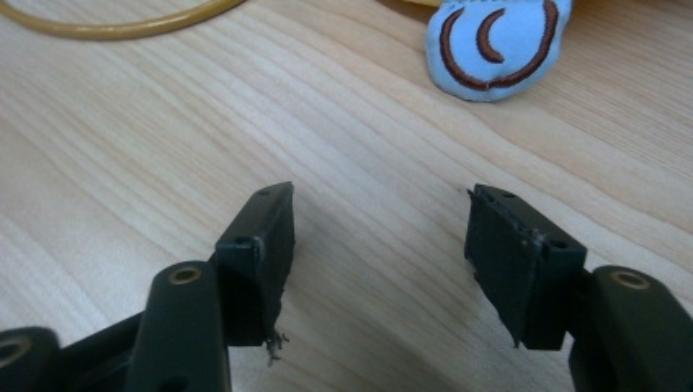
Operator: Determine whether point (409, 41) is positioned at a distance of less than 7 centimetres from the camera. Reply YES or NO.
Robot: NO
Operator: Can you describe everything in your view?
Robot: My two black gripper fingers are open above a pale wood-grain surface, with nothing between them. Beyond them, at the top of the view, is part of a light blue fabric item with dark brown curved stitching. A curved, tan cord-like or ring-like object is partly visible at the top left.
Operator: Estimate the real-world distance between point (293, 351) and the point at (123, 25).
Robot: The segment joining point (293, 351) and the point at (123, 25) has a length of 14.4 centimetres.
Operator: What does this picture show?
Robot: It shows an open black gripper over a light wood-grain surface, with a blue stitched fabric item and a curved tan object partly in view at the top.
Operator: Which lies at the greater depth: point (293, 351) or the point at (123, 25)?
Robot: Between point (293, 351) and the point at (123, 25), the more distant from the lens is the point at (123, 25).
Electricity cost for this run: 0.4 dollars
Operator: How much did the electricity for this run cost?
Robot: 0.4 dollars
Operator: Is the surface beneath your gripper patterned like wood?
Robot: Yes, it has a pale wood-grain pattern.
